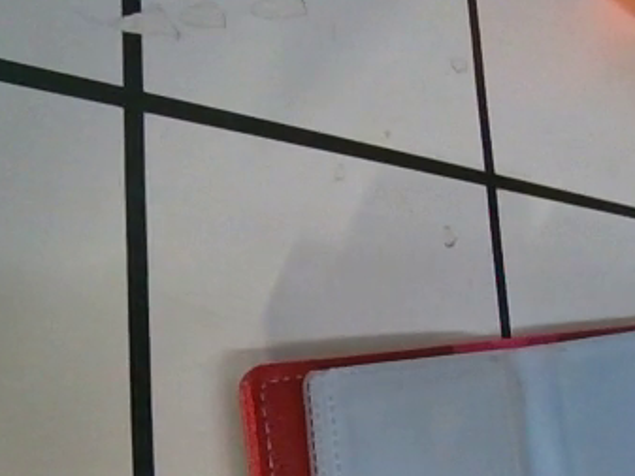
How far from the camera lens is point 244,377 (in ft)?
0.440

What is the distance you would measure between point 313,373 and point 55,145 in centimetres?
6.1

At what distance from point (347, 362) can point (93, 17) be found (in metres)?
0.080

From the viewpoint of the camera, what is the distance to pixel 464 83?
0.653 feet

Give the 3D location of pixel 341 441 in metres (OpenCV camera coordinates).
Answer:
(0.005, 0.039, 0.142)

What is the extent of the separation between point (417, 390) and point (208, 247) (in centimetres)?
5.6

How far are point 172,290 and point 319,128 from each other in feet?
0.171

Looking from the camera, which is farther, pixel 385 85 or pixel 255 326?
pixel 385 85

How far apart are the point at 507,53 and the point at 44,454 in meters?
0.164

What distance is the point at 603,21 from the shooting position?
0.254 metres

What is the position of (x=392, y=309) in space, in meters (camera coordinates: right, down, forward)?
(0.017, 0.016, 0.165)

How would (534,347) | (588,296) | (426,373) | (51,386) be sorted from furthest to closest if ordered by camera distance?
(588,296), (534,347), (426,373), (51,386)

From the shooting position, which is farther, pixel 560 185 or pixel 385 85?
pixel 560 185

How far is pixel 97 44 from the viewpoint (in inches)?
5.30

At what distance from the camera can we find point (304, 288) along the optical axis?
0.151 meters

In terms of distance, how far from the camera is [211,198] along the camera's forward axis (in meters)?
0.142

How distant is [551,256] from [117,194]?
0.126m

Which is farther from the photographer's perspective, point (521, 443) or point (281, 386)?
point (521, 443)

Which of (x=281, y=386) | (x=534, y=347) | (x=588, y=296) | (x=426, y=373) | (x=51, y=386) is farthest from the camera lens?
(x=588, y=296)

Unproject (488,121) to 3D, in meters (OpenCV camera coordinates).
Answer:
(0.046, -0.031, 0.202)

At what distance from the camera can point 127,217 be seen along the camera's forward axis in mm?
130

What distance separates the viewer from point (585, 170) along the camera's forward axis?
0.745 ft

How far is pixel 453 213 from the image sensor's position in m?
0.185
